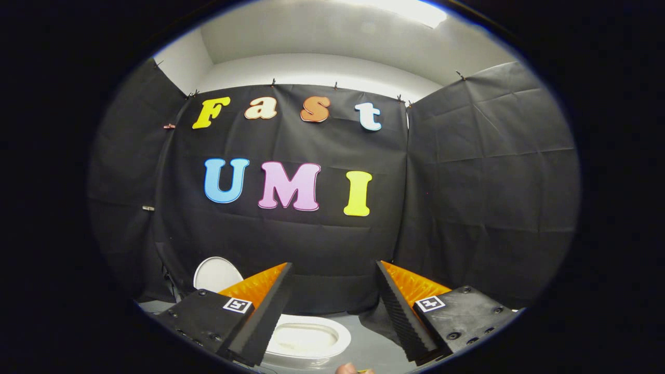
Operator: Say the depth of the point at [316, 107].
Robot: 39.5 inches
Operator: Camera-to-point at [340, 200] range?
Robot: 39.5 inches
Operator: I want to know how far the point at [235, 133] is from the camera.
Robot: 35.4 inches
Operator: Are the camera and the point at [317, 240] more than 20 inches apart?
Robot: yes
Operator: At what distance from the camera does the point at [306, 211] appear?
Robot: 38.0 inches
